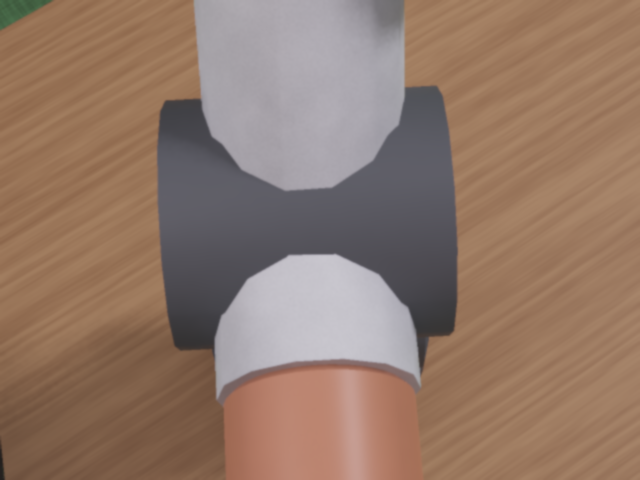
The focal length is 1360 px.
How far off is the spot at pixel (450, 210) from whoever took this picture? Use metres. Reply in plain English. The spot at pixel (450, 210) appears at a camera distance of 0.470 metres.
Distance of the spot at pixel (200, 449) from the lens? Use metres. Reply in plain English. By my estimate, the spot at pixel (200, 449) is 0.779 metres from the camera.
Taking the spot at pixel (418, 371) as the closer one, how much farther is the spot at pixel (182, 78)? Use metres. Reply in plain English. Relative to the spot at pixel (418, 371), the spot at pixel (182, 78) is further back by 0.380 metres.
